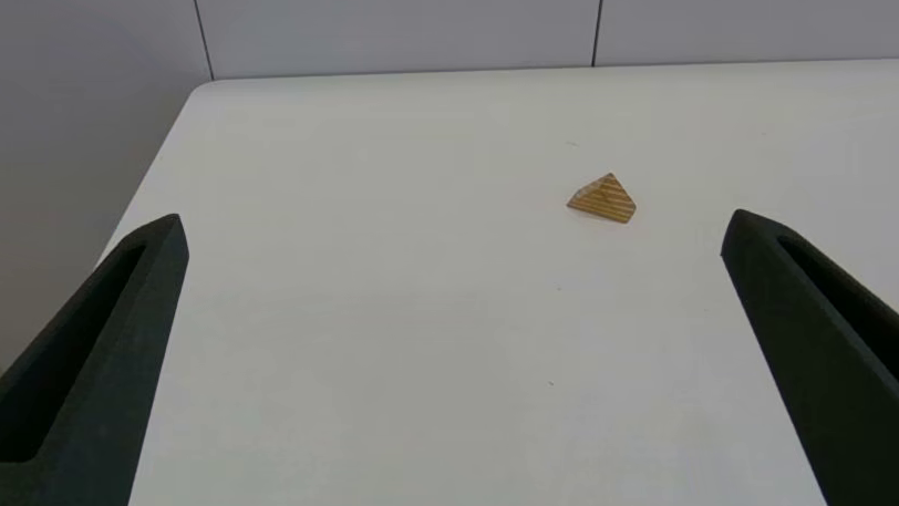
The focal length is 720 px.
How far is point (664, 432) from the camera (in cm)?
38.7
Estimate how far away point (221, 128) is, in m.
0.651
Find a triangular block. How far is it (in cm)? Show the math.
Pixel: (602, 198)
Opposite edges: (581, 187), (633, 202)
Size in pixels = √((633 - 581)² + (202 - 187)²) = 54 px
True size ≈ 4.1 cm
Distance = focal length · true size / size in pixels = 720 · 4.1 / 54 = 54.7 cm
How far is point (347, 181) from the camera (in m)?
0.581
